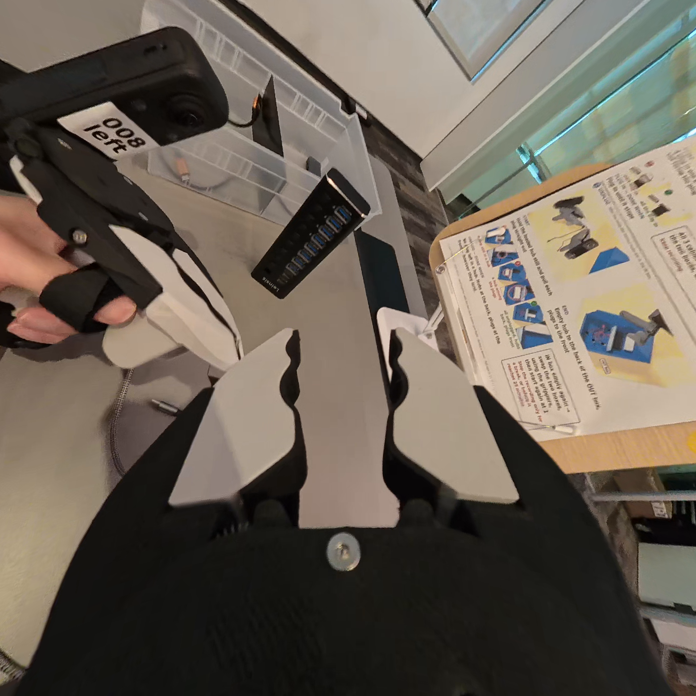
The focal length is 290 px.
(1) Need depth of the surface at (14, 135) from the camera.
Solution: About 132 millimetres
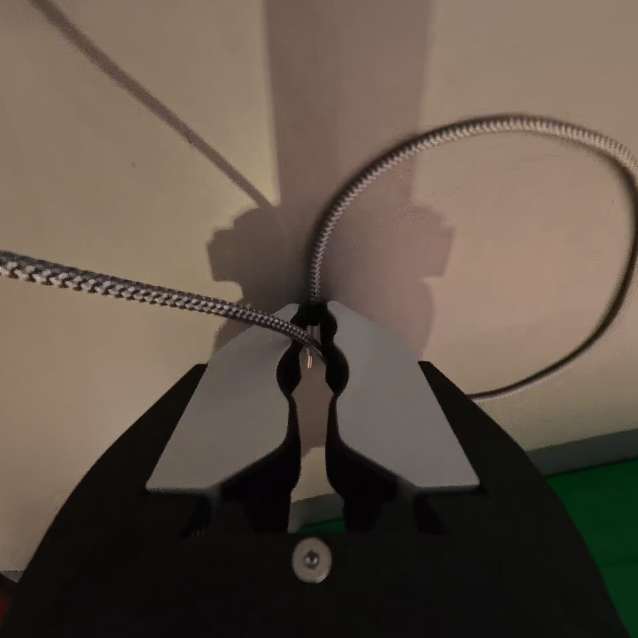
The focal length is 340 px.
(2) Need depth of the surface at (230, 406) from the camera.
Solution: About 81 millimetres
